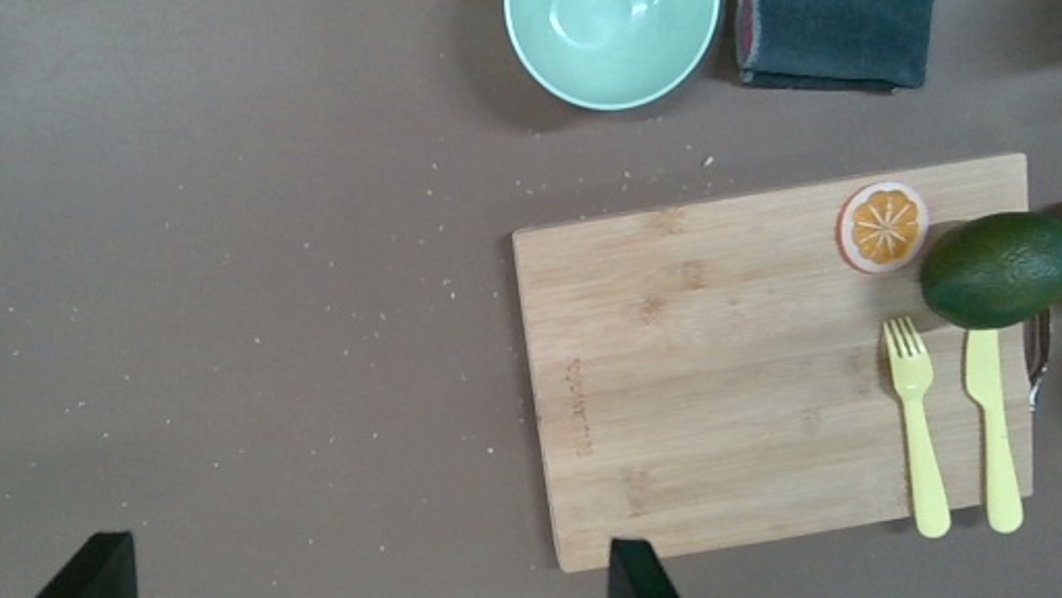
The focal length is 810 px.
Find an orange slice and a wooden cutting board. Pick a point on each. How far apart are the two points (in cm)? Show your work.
Orange slice: at (886, 219), depth ≈ 50.3 cm
Wooden cutting board: at (720, 412), depth ≈ 52.8 cm
Gap across the image ≈ 15.9 cm
Depth gap = 52.8 − 50.3 = 2.5 cm
Total distance = √(gap across the image² + depth gap²) = √(15.9² + 2.5²) = 16.1 cm
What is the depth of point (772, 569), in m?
0.562
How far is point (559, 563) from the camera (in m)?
0.560
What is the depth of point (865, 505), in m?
0.543
